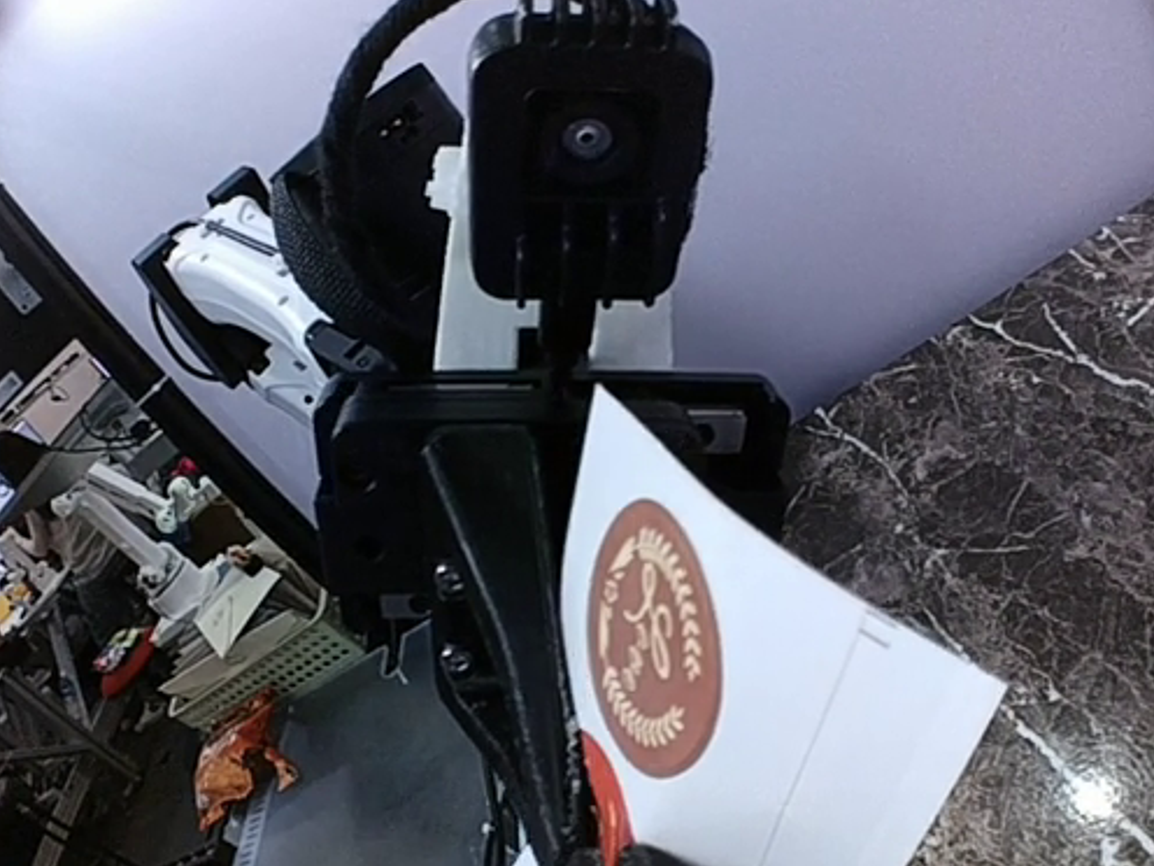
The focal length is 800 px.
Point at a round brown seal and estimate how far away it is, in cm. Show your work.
Pixel: (652, 622)
Opposite edges: (638, 502), (670, 777)
Span in pixels = √((670 - 638)² + (777 - 502)²) = 277 px
Real span ≈ 3.4 cm
Distance = focal length · real span / span in pixels = 800 · 3.4 / 277 = 9.8 cm
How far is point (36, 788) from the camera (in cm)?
250.7
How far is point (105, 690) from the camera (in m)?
2.442
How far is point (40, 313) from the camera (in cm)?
69.2
